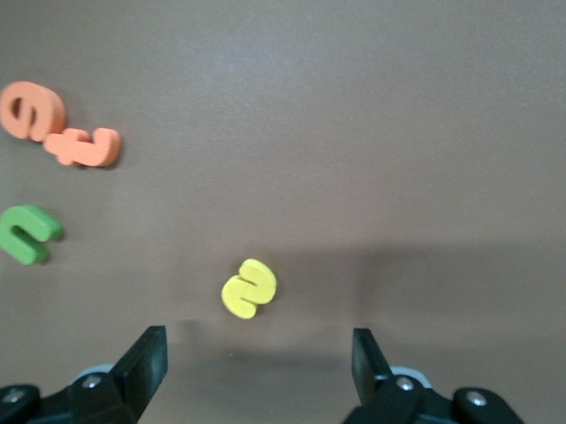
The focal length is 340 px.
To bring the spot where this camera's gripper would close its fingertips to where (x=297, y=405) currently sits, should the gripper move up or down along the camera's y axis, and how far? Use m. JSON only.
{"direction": "down", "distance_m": 0.034}

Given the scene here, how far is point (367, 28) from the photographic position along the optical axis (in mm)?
143

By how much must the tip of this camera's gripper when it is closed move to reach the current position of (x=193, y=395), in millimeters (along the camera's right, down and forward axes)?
(-35, 32, 6)

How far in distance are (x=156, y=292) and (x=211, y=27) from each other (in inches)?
4.91

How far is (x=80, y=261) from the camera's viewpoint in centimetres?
16.7

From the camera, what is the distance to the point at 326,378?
6.39 inches

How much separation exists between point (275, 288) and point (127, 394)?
68mm

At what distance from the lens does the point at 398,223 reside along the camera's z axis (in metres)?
0.151

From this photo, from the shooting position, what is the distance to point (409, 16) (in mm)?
141

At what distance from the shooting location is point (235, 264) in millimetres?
160

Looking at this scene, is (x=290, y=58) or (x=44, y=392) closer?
(x=290, y=58)

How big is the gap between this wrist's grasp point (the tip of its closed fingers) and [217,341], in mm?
22

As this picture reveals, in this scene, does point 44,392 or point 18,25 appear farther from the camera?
point 44,392

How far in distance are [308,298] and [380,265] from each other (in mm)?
36

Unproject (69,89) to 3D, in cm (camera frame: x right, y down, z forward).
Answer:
(-10.0, -5.7, 15.7)

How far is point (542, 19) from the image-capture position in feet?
0.449

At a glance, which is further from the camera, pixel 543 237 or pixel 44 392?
pixel 44 392

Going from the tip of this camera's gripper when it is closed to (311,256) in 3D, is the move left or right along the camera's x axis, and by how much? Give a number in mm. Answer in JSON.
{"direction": "right", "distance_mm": 23}

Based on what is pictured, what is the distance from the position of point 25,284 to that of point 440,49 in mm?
224

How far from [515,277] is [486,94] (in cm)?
8.1

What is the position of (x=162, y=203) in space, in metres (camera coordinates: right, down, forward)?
(-0.058, -0.005, 0.160)

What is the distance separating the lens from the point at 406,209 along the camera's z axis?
15.0 centimetres

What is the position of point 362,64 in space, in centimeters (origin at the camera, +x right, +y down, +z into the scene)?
(3.3, -6.3, 14.5)

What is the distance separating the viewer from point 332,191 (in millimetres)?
152

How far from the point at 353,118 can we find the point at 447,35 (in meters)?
0.051
